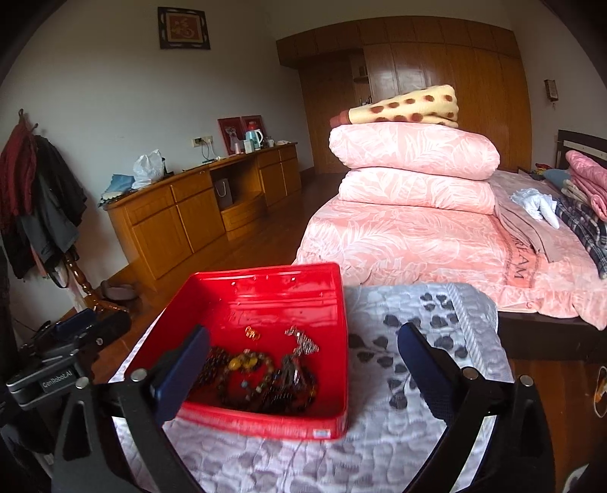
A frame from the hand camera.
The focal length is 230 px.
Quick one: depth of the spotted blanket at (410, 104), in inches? 25.5 inches
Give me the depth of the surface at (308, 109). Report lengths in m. 3.479 metres
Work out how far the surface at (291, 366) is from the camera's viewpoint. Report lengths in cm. 24.1 centimetres
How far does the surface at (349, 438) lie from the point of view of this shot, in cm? 17.6 centimetres
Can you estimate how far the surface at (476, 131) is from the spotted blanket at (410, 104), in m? 2.618 metres
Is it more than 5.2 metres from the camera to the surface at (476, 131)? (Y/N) N
